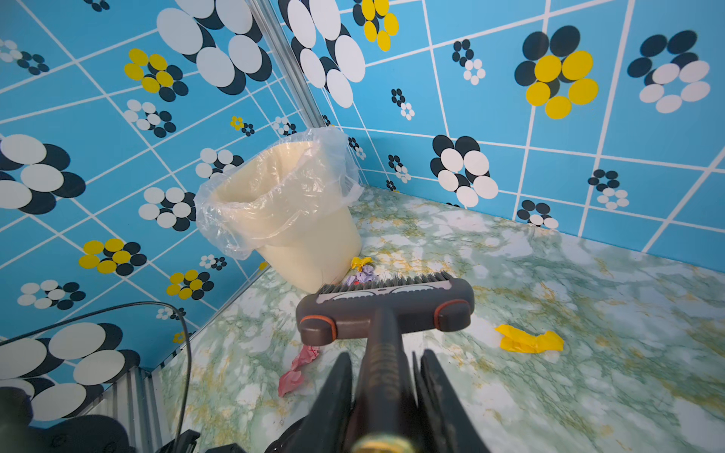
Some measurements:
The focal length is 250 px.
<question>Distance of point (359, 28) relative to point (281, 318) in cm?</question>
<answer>Roughly 60.5 cm.</answer>
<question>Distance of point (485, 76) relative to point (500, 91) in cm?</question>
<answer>Roughly 3.3 cm.</answer>
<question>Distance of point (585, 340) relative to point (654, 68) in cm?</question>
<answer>Roughly 33.5 cm.</answer>
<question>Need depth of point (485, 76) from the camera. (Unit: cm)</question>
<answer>Its depth is about 41.9 cm.</answer>
